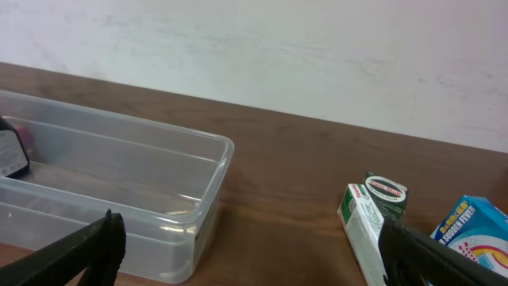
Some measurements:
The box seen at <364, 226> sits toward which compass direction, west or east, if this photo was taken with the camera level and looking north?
east
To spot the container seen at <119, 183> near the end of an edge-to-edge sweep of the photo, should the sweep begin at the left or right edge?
right
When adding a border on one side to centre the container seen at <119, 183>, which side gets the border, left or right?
left
